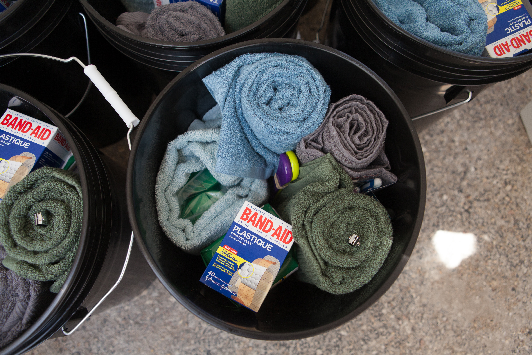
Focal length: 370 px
The width across the green package at [284, 267] works out to 11 centimeters.
Tip to tip, the blue and white packaged item at [249, 256] measures about 10 centimeters.
The blue and white packaged item at [249, 256] is approximately 7 centimeters in width.
The rolled gray towel at [351, 138] has a width of 10 centimeters.
Straight-line distance, the blue and white packaged item at [249, 256] to the rolled gray towel at [351, 138]: 17 centimeters.
The real width of the light blue washcloth at [177, 175] is roughly 13 centimeters.
